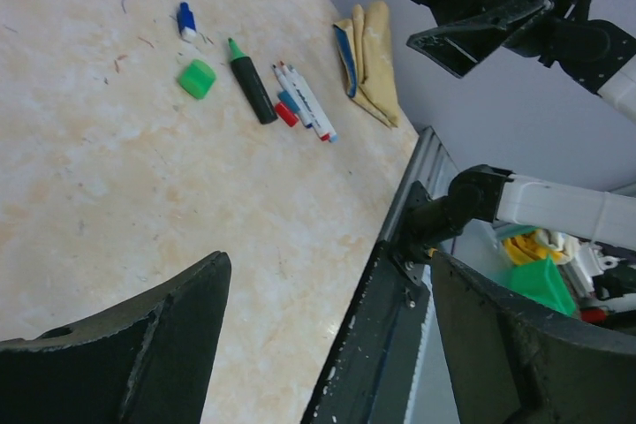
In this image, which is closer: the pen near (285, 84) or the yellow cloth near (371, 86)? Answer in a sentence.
Of the pen near (285, 84) and the yellow cloth near (371, 86), the camera is closer to the pen.
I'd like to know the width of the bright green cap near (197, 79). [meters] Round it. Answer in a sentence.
Measured across, the bright green cap near (197, 79) comes to 0.03 m.
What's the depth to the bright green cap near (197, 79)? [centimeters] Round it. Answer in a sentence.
The bright green cap near (197, 79) lies at roughly 35 cm from the camera.
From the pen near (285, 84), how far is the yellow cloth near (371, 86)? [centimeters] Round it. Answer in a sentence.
The distance separating the pen near (285, 84) and the yellow cloth near (371, 86) is roughly 18 cm.
